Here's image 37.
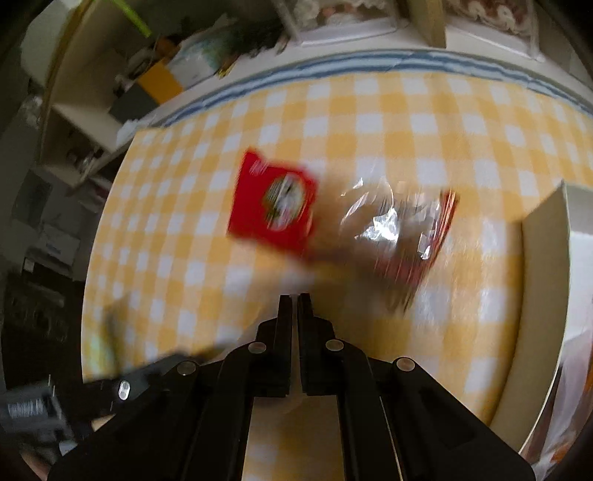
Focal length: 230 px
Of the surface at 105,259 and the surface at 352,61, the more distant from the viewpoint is the surface at 105,259.
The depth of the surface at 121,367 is 16.0 cm.
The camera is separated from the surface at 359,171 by 12.9 cm.
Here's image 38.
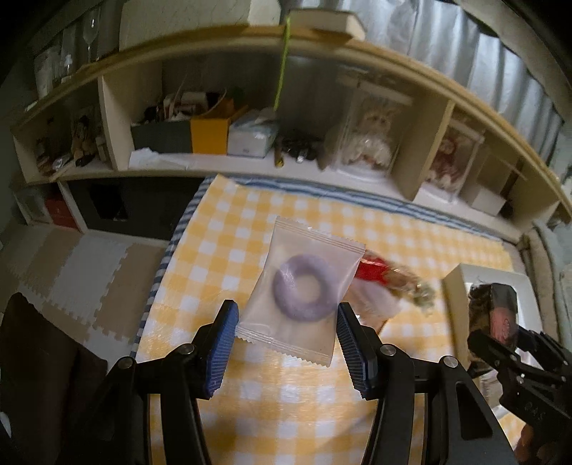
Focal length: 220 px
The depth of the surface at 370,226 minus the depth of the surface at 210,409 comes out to 19.2 cm.
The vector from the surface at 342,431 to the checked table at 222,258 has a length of 25.8 cm.
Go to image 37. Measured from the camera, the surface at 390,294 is 10.5 cm away.
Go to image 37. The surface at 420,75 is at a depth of 12.4 cm.
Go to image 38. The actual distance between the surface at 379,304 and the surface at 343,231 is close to 13.6 cm.
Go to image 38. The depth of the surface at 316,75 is 47.8 cm.
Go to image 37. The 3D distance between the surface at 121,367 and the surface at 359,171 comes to 28.1 cm.
